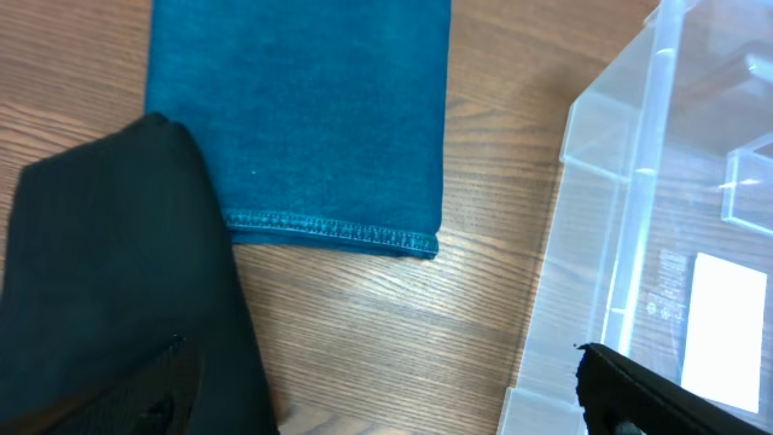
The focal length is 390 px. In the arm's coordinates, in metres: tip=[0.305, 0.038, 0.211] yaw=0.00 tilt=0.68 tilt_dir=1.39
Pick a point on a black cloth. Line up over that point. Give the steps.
Black cloth: pixel (122, 279)
Spot straight below the gripper: (345, 319)
Error right in the image ~ -0.138 m
Error up in the image ~ 0.024 m
Image right, in the arm's axes = (cos(yaw), sin(yaw)) = (cos(0.00), sin(0.00)) = (1.000, 0.000)
Image up, in the arm's axes = (-sin(yaw), cos(yaw)) = (0.000, 1.000)
Move = error right * image right + error up * image up = -0.138 * (1.000, 0.000) + 0.024 * (0.000, 1.000) = (-0.138, 0.024) m
Target = tip + move = (0.305, 0.038) + (-0.138, 0.024) = (0.167, 0.062) m
Distance to move = sqrt((-0.138)**2 + 0.024**2) = 0.140 m
Already lined up (within 0.02 m)? 0.140 >= 0.02, so no
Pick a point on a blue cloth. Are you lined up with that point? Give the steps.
Blue cloth: pixel (298, 82)
Spot straight below the gripper: (345, 319)
Error right in the image ~ -0.042 m
Error up in the image ~ 0.168 m
Image right, in the arm's axes = (cos(yaw), sin(yaw)) = (cos(0.00), sin(0.00)) = (1.000, 0.000)
Image up, in the arm's axes = (-sin(yaw), cos(yaw)) = (0.000, 1.000)
Move = error right * image right + error up * image up = -0.042 * (1.000, 0.000) + 0.168 * (0.000, 1.000) = (-0.042, 0.168) m
Target = tip + move = (0.305, 0.038) + (-0.042, 0.168) = (0.263, 0.206) m
Distance to move = sqrt((-0.042)**2 + 0.168**2) = 0.173 m
Lined up (within 0.02 m)? 0.173 >= 0.02, so no
